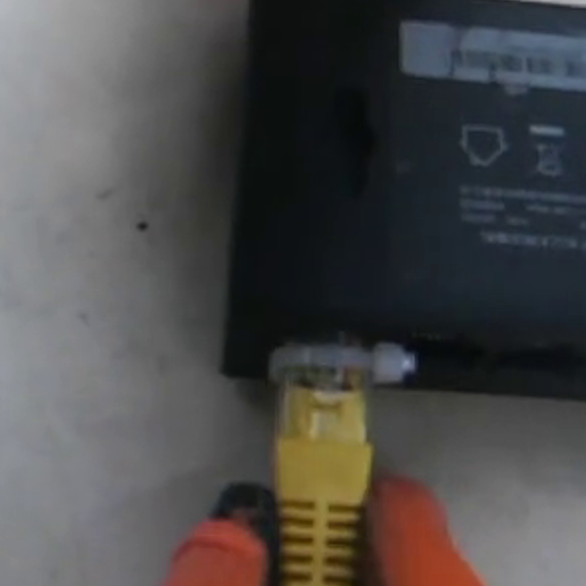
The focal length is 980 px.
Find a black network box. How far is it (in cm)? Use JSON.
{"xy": [571, 202], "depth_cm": 12.3}
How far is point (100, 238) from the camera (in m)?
0.141
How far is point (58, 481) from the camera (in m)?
0.130
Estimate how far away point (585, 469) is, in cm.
14.4
